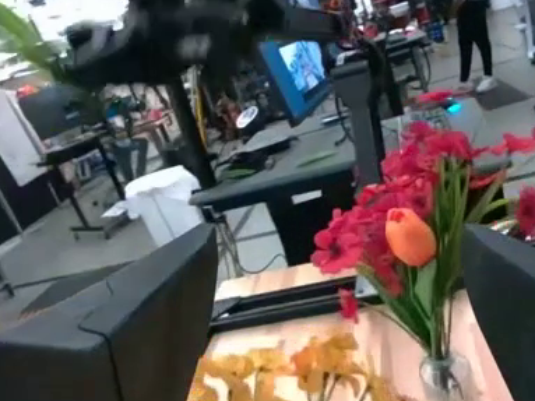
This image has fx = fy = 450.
need to line the fingers up with the red flower at x=534, y=214, which way, left or right?

Right.

Which way is the orange tulip at x=409, y=234 from the fingertips, left or right, and how far?

Right: 0.069 m.

What's the approach-axis offset to the orange tulip at x=409, y=234 from the fingertips?

Approximately 0.197 m.

How far must the end effector move forward until its tips are level with the red flower at x=534, y=214?

Approximately 0.195 m.

